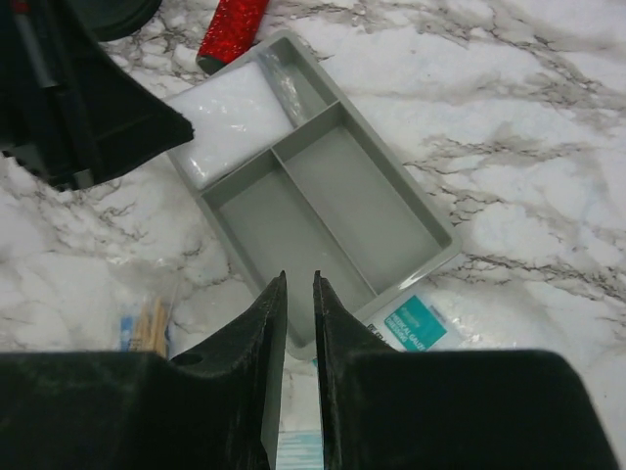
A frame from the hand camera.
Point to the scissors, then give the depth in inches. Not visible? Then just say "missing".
missing
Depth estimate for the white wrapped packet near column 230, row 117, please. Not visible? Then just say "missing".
It's 12.3 inches away.
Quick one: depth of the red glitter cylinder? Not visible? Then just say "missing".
It's about 13.2 inches away.
